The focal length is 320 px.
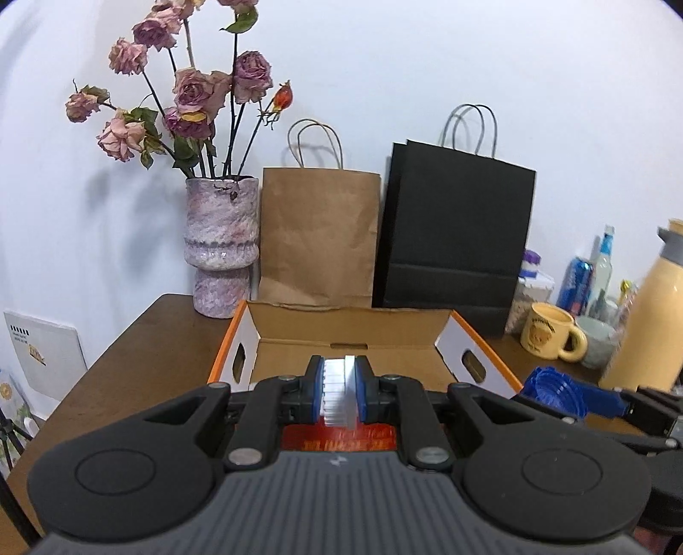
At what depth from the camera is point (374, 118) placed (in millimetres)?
532

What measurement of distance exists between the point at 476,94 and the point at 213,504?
2.288 ft

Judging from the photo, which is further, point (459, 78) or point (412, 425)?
point (459, 78)

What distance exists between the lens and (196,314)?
0.539 metres

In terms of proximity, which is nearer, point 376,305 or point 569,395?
point 569,395

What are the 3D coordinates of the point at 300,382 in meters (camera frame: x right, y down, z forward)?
(-0.014, 0.035, 0.109)

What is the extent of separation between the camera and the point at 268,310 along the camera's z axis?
462 mm

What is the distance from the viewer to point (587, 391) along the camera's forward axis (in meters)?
0.159

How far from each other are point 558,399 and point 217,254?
1.573 ft

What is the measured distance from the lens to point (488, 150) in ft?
1.830

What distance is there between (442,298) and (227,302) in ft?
1.224

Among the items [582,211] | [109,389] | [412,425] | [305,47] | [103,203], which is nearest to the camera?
[412,425]

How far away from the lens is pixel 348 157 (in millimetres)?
558

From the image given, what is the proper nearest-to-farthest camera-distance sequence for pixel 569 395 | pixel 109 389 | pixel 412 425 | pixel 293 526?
pixel 293 526
pixel 412 425
pixel 569 395
pixel 109 389

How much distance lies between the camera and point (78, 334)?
66.2 cm

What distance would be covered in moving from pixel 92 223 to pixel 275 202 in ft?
1.521

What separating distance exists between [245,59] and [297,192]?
24.8cm

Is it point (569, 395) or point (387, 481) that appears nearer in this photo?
point (387, 481)

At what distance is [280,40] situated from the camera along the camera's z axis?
1.528 ft

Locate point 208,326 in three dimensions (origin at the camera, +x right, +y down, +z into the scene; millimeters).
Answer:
(-223, 71, 507)

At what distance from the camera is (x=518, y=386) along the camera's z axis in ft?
1.000

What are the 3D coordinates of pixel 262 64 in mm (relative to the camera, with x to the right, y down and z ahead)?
(-101, -286, 334)

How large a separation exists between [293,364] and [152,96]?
58.9 cm
